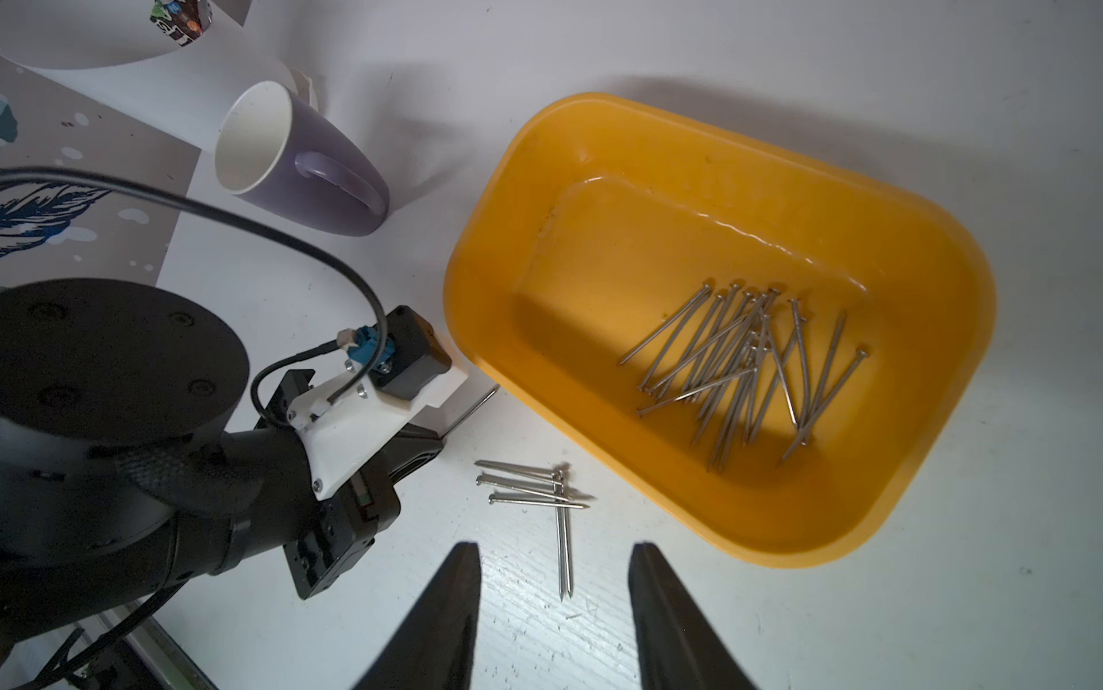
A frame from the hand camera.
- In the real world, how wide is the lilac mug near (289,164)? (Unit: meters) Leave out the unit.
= 0.074
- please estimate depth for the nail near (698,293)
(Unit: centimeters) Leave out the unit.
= 24.4
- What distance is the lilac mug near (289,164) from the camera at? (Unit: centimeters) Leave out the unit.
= 25.9
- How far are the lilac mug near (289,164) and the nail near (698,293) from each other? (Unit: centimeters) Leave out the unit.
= 28.2
